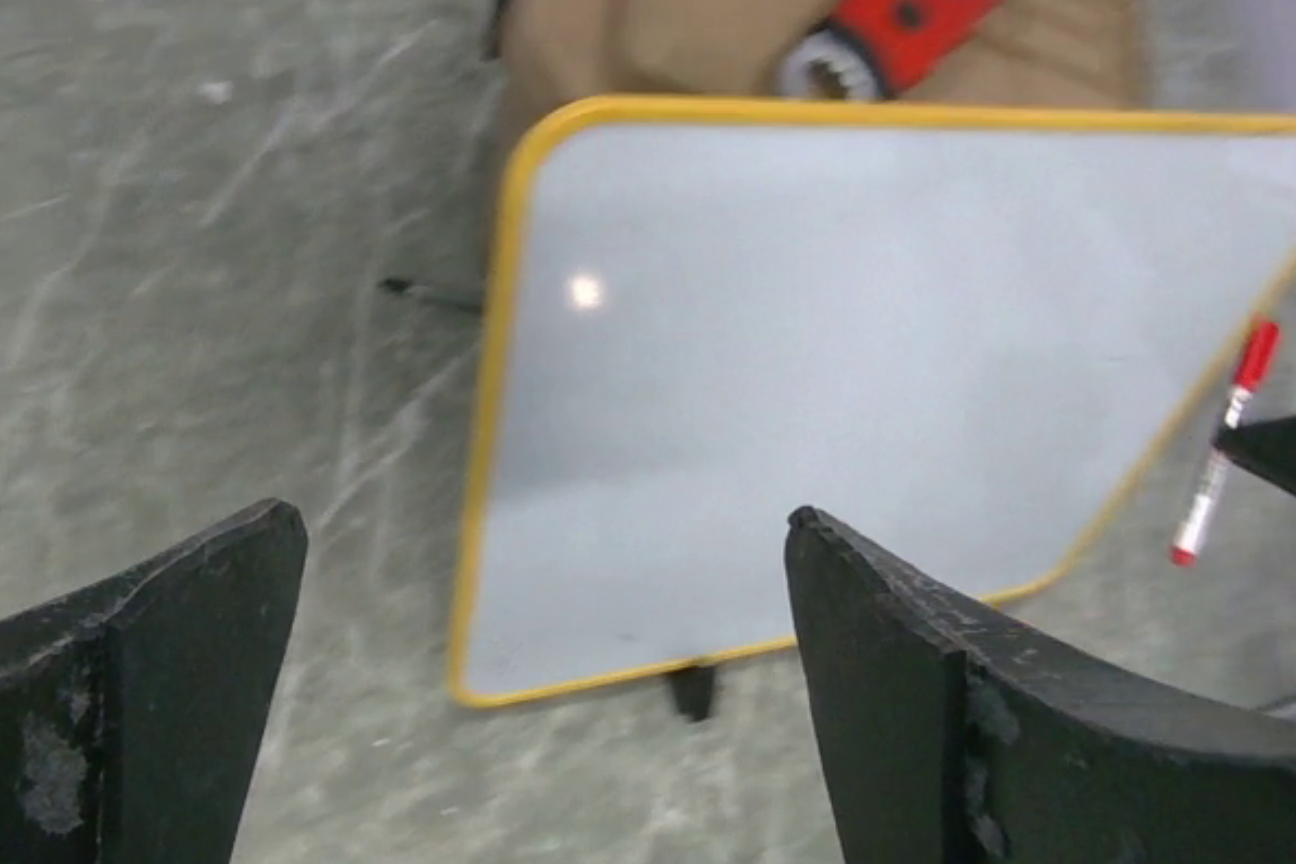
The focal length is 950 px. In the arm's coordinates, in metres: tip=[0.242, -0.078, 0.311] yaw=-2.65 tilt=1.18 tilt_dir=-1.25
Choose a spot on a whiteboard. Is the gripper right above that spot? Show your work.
Whiteboard: pixel (884, 313)
Where the gripper would land: (314, 616)
Gap right in the image ≈ 0.163 m
Gap up in the image ≈ 0.099 m
Image right, in the arm's axes = (cos(yaw), sin(yaw)) = (cos(-2.65), sin(-2.65)) = (-0.882, -0.472)
Image up, in the arm's axes = (-sin(yaw), cos(yaw)) = (0.472, -0.882)
Move = gap right * image right + gap up * image up = 0.163 * (-0.882, -0.472) + 0.099 * (0.472, -0.882) = (-0.097, -0.164) m
New position = tip + move = (0.242, -0.078) + (-0.097, -0.164) = (0.145, -0.242) m
Length of the move = sqrt((-0.097)^2 + (-0.164)^2) = 0.191 m
Lined up (within 0.02 m)? 0.191 >= 0.02, so no
